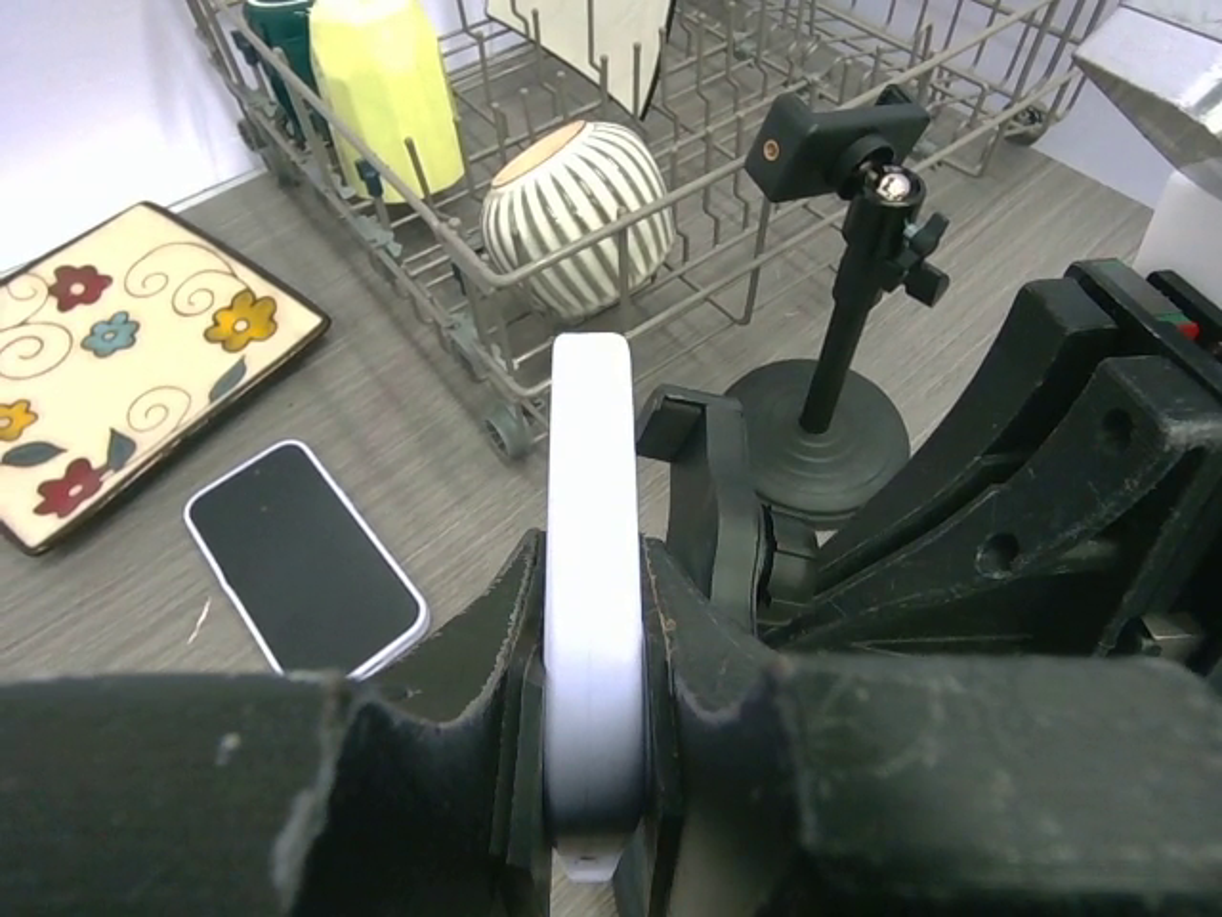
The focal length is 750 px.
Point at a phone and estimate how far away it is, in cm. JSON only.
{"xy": [325, 600], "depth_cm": 37.6}
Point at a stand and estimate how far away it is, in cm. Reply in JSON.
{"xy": [825, 430], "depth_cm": 41.6}
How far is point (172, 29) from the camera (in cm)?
53.4
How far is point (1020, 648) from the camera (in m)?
0.166
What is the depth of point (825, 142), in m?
0.284
